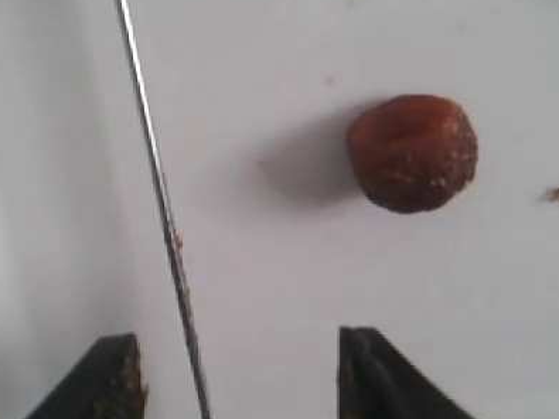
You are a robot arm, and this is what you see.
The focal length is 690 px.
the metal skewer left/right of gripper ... Left.
